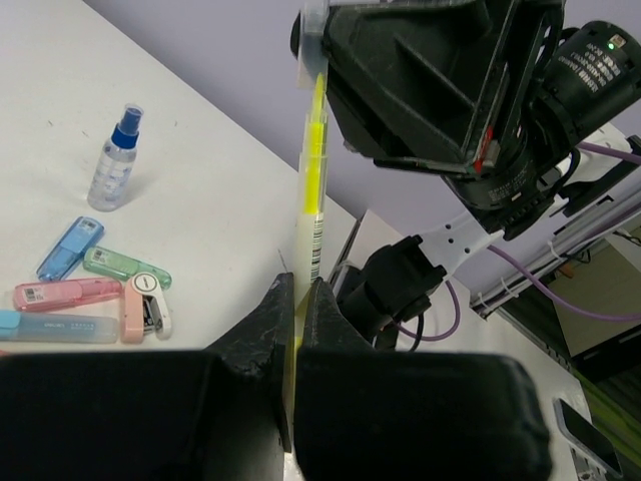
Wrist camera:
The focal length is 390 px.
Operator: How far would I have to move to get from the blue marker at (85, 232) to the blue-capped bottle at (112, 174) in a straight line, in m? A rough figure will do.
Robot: My estimate is 0.06m.
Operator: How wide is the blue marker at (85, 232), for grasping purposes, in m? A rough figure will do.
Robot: The blue marker at (85, 232): about 0.03m.
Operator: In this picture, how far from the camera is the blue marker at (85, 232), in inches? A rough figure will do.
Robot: Roughly 15in from the viewpoint.
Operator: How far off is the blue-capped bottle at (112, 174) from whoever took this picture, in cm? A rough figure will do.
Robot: About 40cm.
